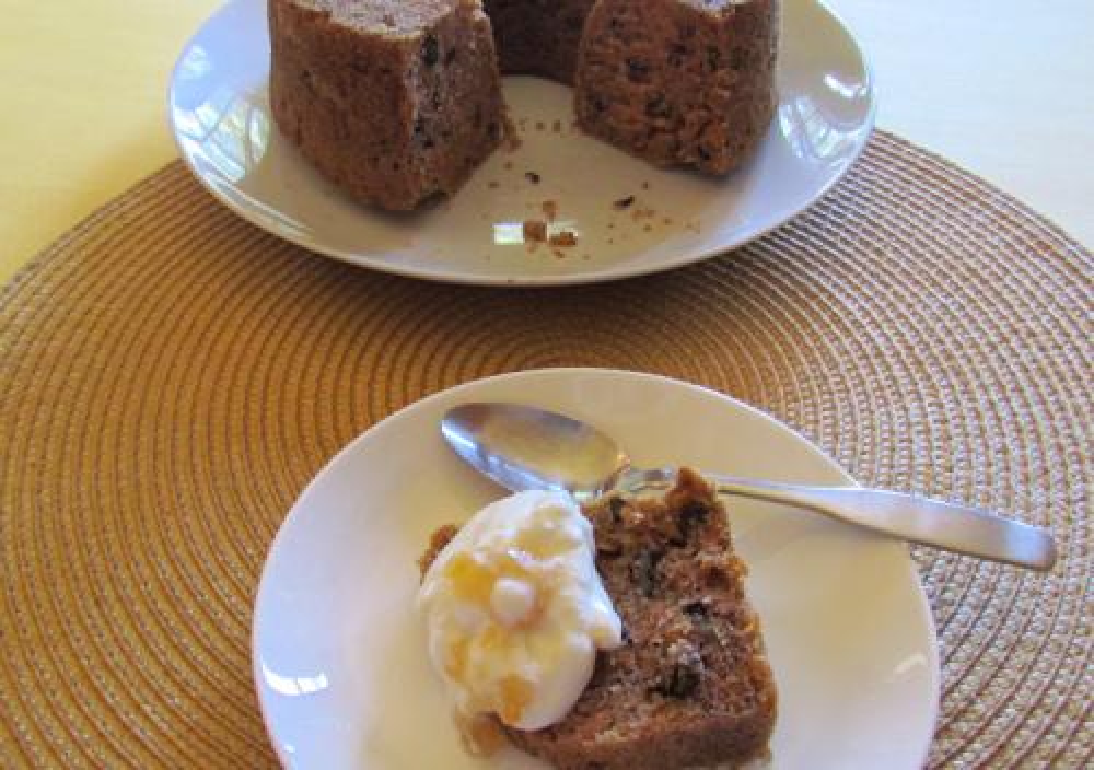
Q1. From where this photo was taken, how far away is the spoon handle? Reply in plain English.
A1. The depth of the spoon handle is 16.3 in.

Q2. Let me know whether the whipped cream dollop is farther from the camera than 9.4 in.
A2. Yes

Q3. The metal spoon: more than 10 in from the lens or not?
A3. Yes

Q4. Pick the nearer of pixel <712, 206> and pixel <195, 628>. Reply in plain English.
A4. Between pixel <712, 206> and pixel <195, 628>, the lens is nearest to pixel <195, 628>.

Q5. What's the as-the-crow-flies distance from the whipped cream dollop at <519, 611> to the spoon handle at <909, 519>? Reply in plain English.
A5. The distance separating the whipped cream dollop at <519, 611> and the spoon handle at <909, 519> is roughly 4.1 in.

